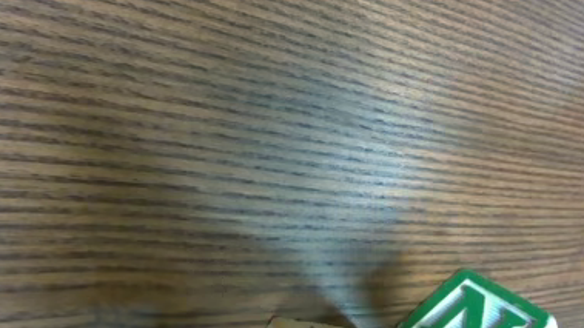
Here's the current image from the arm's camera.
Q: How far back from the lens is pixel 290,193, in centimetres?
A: Approximately 10.7 cm
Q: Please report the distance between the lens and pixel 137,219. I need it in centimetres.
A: Approximately 9.2 cm
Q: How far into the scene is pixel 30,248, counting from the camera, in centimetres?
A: Approximately 8.4 cm
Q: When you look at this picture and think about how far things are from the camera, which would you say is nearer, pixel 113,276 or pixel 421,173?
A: Pixel 113,276
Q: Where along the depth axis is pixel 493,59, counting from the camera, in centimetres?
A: Approximately 12.8 cm
